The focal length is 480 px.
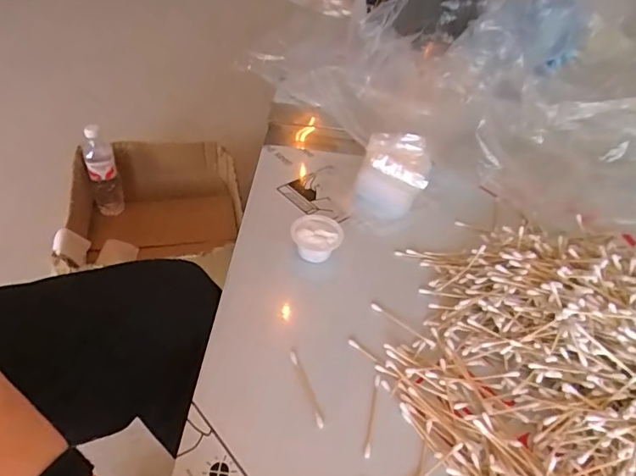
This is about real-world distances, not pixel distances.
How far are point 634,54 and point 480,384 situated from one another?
0.632 m

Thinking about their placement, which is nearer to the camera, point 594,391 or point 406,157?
point 594,391

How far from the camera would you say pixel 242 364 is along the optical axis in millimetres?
407

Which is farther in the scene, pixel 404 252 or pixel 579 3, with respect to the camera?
pixel 579 3

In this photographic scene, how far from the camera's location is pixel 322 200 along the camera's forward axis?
576 millimetres

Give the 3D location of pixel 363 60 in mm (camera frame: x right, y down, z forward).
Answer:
(67, -262, 703)

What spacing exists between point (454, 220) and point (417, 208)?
0.154ft

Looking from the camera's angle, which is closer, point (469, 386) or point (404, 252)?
point (469, 386)

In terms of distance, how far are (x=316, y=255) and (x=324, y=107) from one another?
1.189 feet

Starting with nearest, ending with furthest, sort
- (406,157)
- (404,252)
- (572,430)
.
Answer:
(572,430), (404,252), (406,157)

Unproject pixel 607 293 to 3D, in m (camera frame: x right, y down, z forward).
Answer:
(0.243, 0.047, 0.400)

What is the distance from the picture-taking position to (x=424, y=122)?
657 mm

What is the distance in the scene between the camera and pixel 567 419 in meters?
0.381

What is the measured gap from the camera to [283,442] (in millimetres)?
366

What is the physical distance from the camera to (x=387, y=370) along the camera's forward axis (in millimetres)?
412

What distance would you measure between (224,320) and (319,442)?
13.4 cm

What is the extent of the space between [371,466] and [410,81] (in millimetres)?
580

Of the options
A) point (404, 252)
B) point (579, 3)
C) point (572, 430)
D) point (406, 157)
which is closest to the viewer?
point (572, 430)

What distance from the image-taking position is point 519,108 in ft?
2.222

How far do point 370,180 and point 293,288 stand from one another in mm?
174

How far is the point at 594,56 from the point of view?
77.1 cm

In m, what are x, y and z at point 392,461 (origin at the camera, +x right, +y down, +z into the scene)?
(0.056, 0.170, 0.361)

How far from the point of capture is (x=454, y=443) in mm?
368
